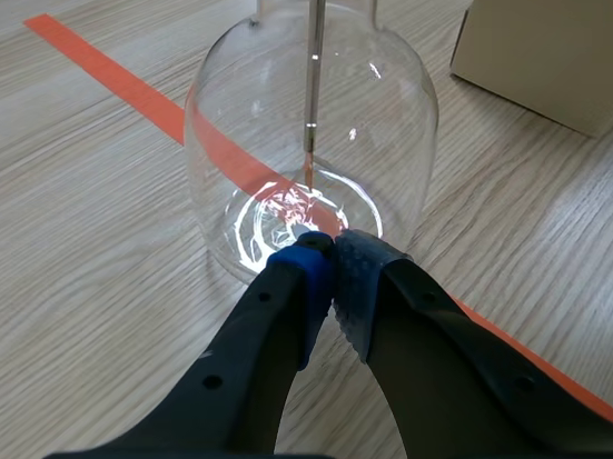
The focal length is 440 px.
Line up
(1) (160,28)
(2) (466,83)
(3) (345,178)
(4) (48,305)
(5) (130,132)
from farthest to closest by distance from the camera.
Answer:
(1) (160,28)
(2) (466,83)
(5) (130,132)
(4) (48,305)
(3) (345,178)

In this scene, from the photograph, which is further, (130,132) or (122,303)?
(130,132)

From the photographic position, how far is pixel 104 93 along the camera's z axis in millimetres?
270

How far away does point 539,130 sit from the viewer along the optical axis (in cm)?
25.1

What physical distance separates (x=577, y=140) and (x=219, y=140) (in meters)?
0.210

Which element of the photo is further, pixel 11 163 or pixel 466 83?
pixel 466 83

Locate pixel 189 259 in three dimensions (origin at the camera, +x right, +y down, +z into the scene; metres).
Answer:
(-0.052, 0.013, 0.194)

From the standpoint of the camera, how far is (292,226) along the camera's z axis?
149mm

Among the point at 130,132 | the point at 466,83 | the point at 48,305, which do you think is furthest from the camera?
the point at 466,83

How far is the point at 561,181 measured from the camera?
0.743ft

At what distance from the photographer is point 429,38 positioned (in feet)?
1.025

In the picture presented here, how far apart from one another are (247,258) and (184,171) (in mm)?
89

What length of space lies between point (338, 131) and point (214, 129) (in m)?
0.040

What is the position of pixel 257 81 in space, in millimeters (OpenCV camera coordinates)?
(-14, -43, 126)

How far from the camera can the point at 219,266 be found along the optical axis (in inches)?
7.59

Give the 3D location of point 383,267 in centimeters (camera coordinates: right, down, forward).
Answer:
(1.7, 0.9, 10.0)

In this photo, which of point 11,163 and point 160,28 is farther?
point 160,28

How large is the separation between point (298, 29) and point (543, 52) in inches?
7.19

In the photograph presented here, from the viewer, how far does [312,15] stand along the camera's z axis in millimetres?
112

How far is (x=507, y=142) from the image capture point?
0.801 feet

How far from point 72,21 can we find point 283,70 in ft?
0.950

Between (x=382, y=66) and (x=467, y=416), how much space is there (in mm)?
99

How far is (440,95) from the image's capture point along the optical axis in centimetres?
27.1
